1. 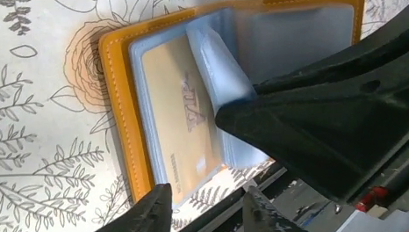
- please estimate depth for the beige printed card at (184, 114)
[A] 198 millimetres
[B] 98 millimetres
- [A]
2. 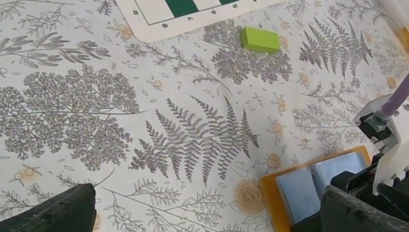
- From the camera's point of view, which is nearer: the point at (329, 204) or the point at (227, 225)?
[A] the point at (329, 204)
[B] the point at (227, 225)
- [A]
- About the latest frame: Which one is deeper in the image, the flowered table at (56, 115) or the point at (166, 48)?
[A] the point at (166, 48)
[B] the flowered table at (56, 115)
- [A]
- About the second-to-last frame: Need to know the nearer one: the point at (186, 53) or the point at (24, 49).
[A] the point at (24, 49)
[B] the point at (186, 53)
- [A]
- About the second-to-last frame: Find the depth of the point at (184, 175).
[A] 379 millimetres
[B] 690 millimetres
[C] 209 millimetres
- [C]
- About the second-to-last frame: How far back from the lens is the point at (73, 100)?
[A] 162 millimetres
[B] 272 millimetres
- [A]
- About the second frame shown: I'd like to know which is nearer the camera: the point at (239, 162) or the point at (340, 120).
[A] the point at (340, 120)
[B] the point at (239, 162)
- [B]
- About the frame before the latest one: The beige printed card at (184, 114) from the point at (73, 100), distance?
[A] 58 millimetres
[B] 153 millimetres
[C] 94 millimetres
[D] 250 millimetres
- [A]
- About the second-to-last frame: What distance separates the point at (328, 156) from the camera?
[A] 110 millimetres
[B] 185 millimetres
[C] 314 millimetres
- [B]
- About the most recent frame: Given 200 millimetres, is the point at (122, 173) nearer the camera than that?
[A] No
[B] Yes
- [A]
